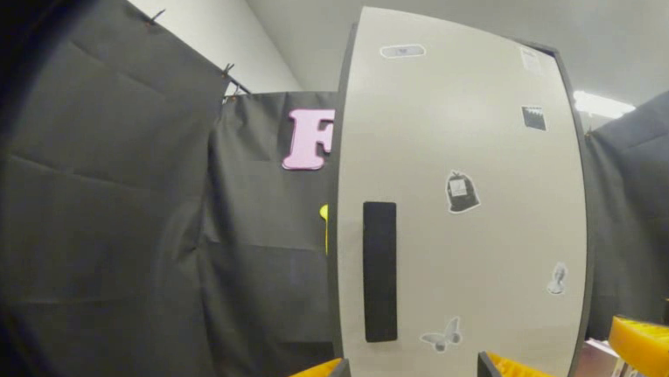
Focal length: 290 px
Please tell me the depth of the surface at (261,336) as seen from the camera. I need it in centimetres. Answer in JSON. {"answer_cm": 95.9}
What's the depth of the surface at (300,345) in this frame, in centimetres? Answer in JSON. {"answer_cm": 94.6}
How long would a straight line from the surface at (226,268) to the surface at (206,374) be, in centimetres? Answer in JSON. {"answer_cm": 53.9}
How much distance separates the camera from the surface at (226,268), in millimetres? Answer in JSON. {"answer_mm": 1048}
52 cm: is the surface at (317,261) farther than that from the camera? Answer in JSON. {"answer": true}
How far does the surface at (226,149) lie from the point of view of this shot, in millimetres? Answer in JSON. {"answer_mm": 1247}
